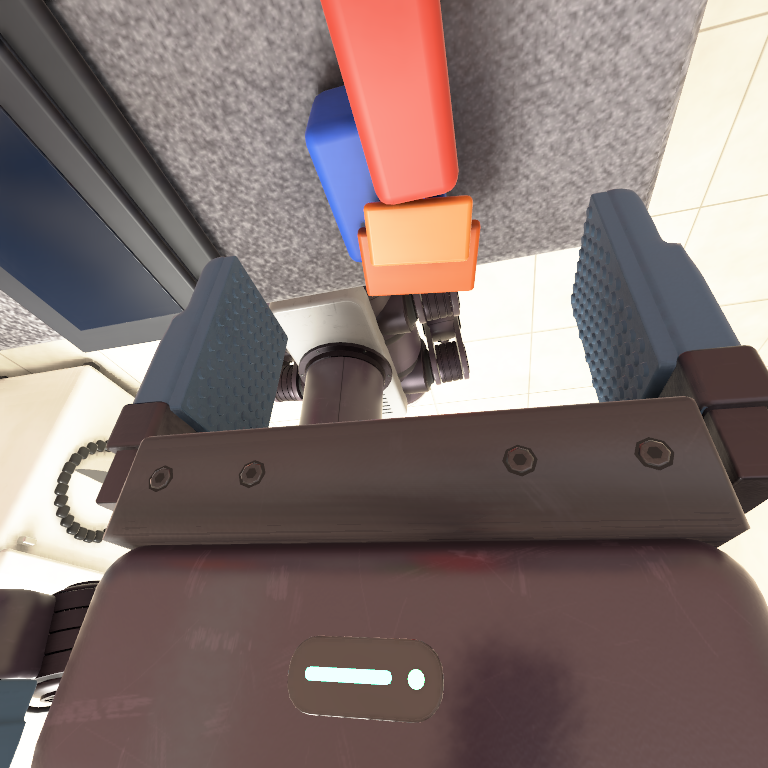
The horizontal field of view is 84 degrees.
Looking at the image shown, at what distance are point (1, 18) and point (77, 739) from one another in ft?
0.977

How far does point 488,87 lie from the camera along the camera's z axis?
0.229 meters

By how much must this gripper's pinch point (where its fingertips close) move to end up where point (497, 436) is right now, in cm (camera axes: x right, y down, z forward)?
(1.0, 4.0, -6.3)

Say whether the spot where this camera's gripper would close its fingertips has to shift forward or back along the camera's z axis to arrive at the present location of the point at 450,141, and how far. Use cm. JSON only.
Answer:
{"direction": "forward", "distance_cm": 5.1}

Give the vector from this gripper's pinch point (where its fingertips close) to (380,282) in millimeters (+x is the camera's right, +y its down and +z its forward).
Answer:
(-10, -33, 141)

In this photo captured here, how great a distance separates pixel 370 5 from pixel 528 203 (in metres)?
0.176

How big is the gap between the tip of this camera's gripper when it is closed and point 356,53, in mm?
92

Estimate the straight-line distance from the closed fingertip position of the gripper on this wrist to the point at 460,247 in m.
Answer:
0.112

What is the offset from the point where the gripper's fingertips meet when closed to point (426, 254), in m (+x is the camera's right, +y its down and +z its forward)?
(0.015, -0.039, 0.103)

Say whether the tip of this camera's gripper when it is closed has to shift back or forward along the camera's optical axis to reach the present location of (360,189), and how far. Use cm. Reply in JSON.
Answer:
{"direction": "forward", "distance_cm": 9.8}

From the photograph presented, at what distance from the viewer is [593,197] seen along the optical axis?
10.1cm

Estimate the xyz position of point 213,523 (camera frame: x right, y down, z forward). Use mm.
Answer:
(-27, 22, 67)

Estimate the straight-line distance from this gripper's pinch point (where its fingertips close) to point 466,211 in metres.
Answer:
0.106

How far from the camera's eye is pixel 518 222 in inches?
11.66

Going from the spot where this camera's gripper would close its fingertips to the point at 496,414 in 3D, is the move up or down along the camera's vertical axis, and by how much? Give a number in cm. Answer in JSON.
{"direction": "down", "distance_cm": 3.6}

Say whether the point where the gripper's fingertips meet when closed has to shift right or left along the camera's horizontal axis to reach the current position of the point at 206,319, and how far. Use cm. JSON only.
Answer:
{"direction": "left", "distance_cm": 5.3}

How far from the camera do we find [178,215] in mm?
284

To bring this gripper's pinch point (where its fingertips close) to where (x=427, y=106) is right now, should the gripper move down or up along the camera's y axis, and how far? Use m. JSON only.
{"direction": "up", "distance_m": 0.077}

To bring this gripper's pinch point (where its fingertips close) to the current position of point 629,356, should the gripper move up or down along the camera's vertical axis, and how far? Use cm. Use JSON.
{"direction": "down", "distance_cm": 2.6}

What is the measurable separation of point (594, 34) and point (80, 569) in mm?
2140
